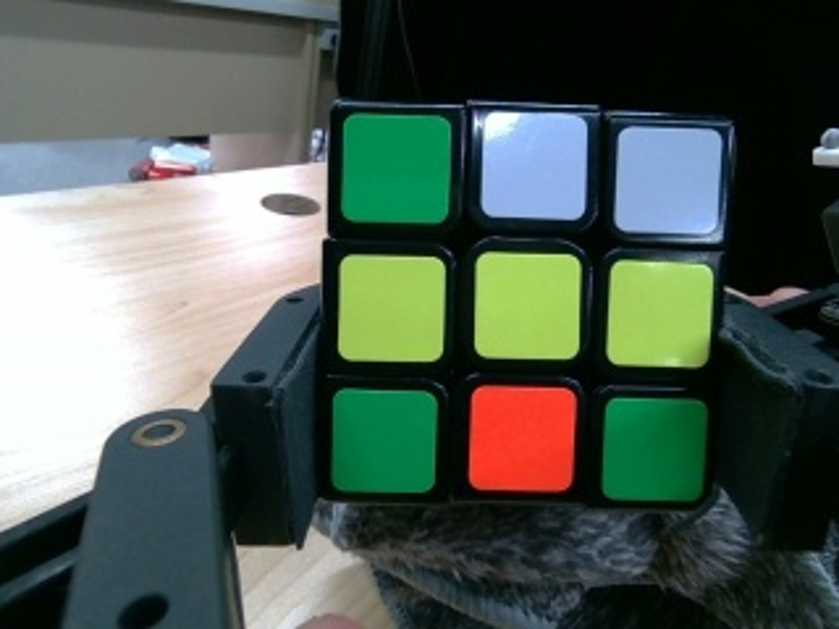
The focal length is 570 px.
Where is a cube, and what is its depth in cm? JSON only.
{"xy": [528, 305], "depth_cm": 8.4}
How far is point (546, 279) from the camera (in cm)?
8.4
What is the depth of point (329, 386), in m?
0.09
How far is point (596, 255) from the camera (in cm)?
8.5
